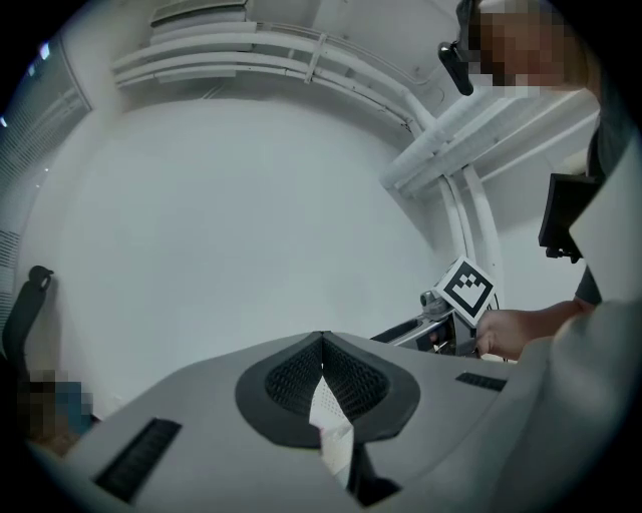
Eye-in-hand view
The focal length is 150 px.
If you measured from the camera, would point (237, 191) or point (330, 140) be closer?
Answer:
Point (237, 191)
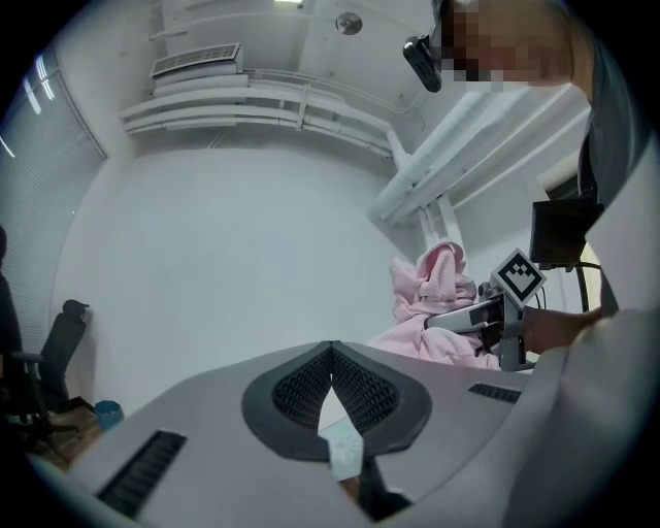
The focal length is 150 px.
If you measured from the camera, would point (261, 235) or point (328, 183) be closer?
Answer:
Point (261, 235)
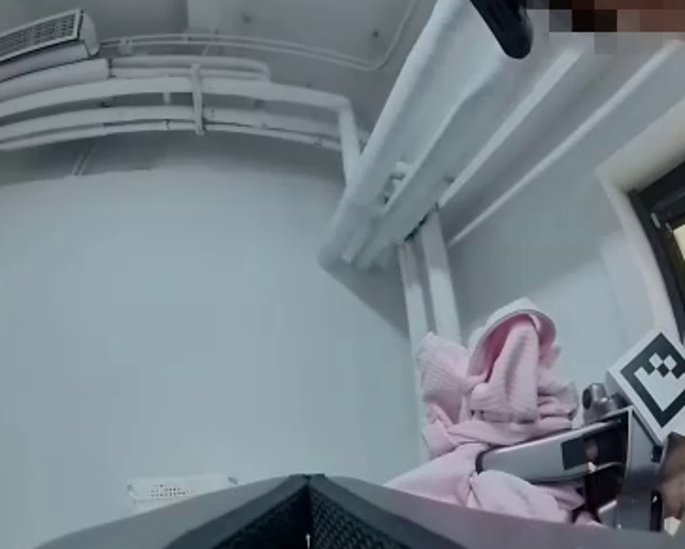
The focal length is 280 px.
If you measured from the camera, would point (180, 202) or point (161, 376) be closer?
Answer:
Point (161, 376)
